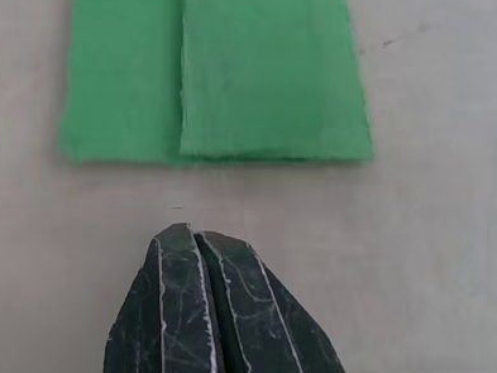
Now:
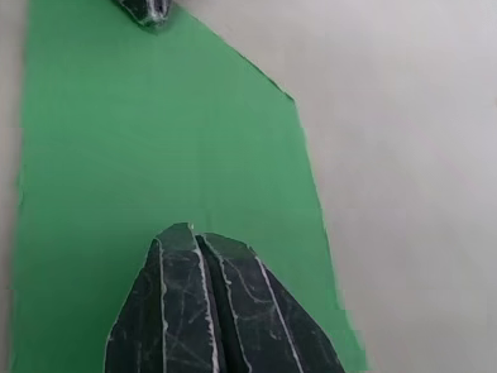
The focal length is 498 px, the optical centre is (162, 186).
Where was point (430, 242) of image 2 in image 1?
out of view
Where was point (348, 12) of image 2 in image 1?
out of view
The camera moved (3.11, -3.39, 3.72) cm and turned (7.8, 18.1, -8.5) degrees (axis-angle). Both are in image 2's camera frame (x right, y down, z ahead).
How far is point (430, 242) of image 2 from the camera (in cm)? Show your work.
Same point in image 1: out of view, so can't triangulate
Depth ≈ 11.5 cm
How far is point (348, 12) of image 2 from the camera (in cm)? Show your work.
Same point in image 1: out of view, so can't triangulate
Depth ≈ 15.5 cm
